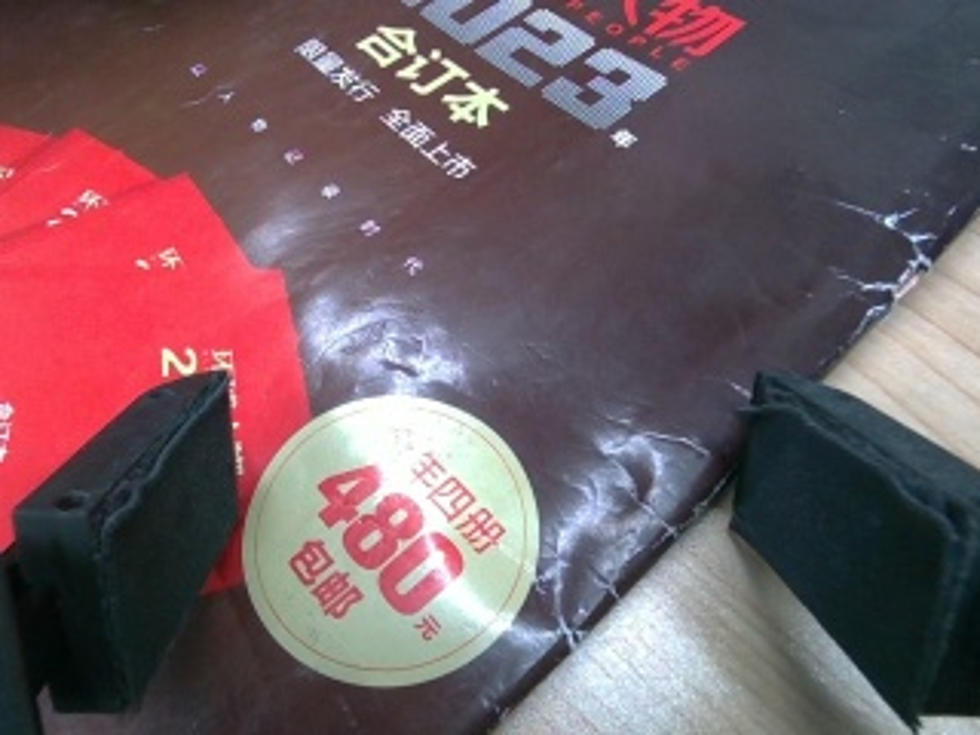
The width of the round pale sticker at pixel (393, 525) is 1.6 inches.
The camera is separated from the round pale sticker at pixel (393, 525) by 3.8 inches.
